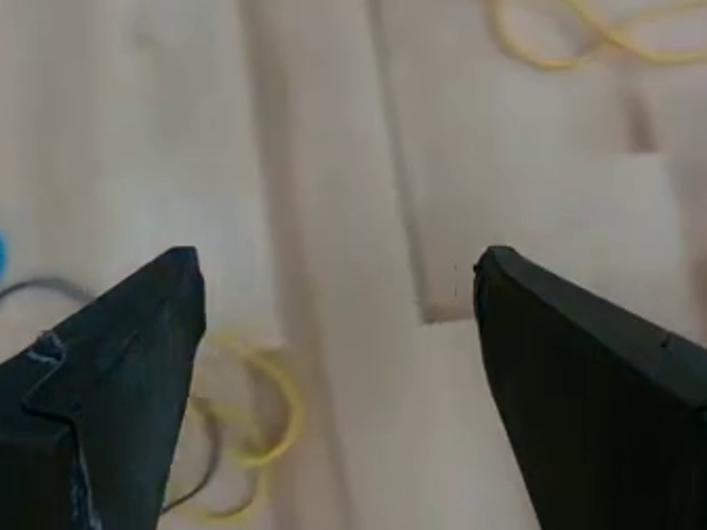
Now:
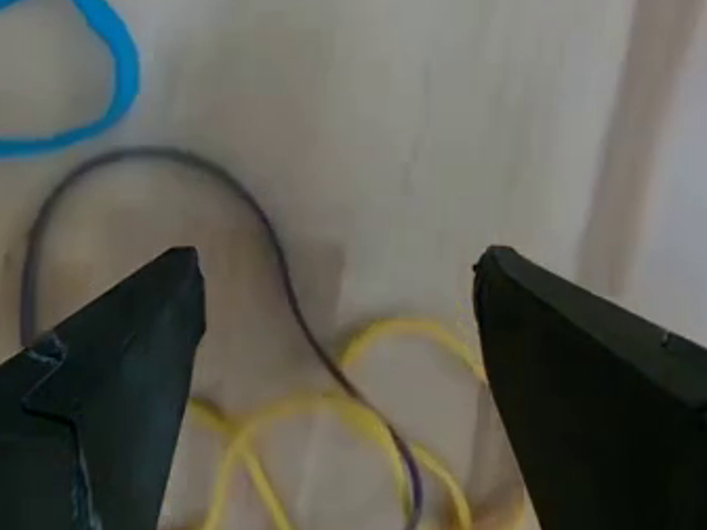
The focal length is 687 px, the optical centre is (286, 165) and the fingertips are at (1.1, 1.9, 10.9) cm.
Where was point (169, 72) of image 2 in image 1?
[21, 241]
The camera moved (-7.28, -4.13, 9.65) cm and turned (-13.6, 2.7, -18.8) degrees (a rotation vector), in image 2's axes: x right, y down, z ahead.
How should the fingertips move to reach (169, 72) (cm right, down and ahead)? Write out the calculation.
Match in image 1: (21, 241)
Lens distortion: small
Corrected for the turn = (21, 241) rotated by (13.6, -2.7, 18.8) degrees = (-5, -19)
Disparity in x = -5 - 169 = -174 px
Pixels from centre = -5 - 286 = -291 px
Depth = (focal length · move right - pixels from centre · move ahead) / disparity = (687 · (-7.28) - (-291) · 9.65) / (-174) = (-5001.36 - (-2808.15)) / (-174) = -2193.21 / (-174) = 12.6 cm
Right of the camera = (x - centre x) · depth / focal length = (169 - 286) · 12.6 / 687 = -2.1 cm
Down from the camera = (y - centre y) · depth / focal length = (72 - 165) · 12.6 / 687 = -1.7 cm
Offset = (right, down, depth) - fingertips = (-2.1, -1.7, 12.6) - (1.1, 1.9, 10.9) = (-3.2, -3.6, 1.7) cm
Between the fingers? no
